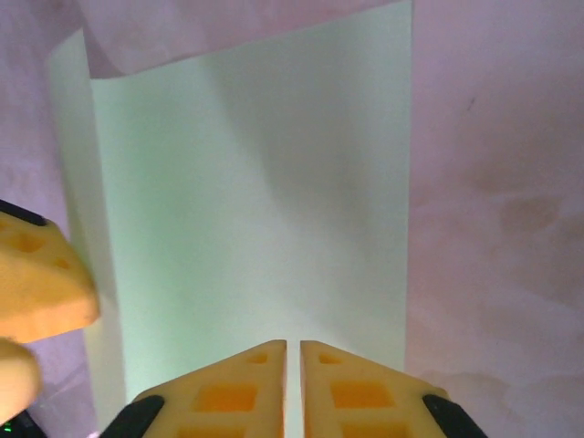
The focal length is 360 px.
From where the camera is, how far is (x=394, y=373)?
72 mm

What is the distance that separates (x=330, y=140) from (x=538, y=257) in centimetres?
5.1

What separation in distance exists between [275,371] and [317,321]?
0.034 m

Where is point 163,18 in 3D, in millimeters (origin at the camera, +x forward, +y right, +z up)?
(117, -42, 67)

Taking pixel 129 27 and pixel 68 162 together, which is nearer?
pixel 129 27

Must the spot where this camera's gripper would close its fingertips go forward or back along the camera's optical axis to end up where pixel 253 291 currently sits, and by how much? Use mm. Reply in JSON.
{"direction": "forward", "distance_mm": 25}

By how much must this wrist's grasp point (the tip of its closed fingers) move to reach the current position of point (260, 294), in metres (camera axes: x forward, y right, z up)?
(0.023, -0.011, 0.012)

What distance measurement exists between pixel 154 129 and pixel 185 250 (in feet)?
0.153

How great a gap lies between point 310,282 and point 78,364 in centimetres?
22.4

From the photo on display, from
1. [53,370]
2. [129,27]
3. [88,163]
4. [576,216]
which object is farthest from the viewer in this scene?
[53,370]

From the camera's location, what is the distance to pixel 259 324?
0.120 m

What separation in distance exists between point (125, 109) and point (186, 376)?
113 millimetres

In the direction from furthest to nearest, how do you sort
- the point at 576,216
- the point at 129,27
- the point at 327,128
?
the point at 129,27 → the point at 327,128 → the point at 576,216

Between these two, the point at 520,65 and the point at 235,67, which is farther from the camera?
the point at 235,67

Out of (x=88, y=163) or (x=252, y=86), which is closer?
(x=252, y=86)

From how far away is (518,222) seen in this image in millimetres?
68

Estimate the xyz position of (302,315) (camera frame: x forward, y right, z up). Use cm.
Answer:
(10.8, 0.3, -2.8)

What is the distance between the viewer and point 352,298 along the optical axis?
9.5 centimetres

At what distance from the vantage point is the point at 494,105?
6.6 centimetres

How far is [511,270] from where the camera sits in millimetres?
71

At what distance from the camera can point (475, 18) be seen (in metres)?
0.065

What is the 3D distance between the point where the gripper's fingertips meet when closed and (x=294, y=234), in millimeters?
33

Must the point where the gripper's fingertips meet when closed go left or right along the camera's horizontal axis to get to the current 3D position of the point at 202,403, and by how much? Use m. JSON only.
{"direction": "left", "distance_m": 0.017}

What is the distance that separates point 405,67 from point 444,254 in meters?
0.041

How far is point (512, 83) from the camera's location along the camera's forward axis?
6.4 cm

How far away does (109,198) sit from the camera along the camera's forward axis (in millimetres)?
165

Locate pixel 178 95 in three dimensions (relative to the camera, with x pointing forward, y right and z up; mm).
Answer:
(120, -38, 43)
